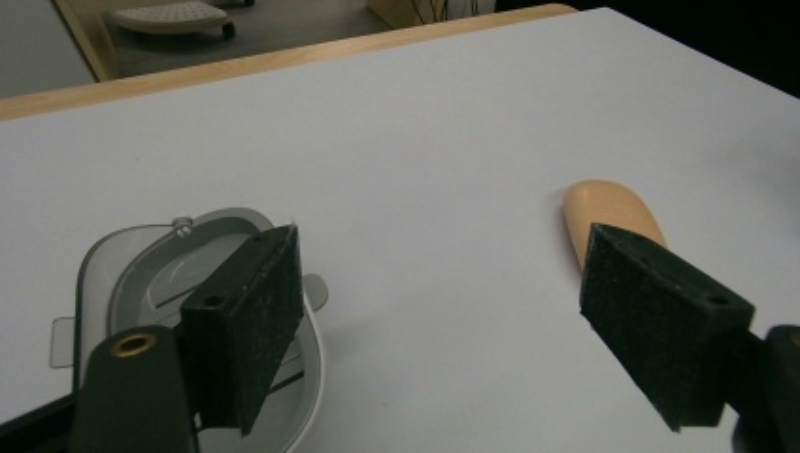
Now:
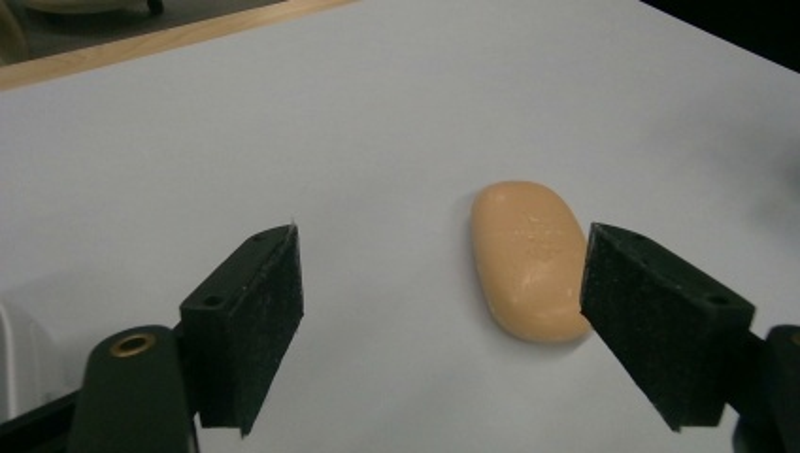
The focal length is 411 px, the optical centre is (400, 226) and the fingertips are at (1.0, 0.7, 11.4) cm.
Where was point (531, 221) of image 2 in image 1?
[611, 215]
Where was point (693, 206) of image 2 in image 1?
[748, 217]
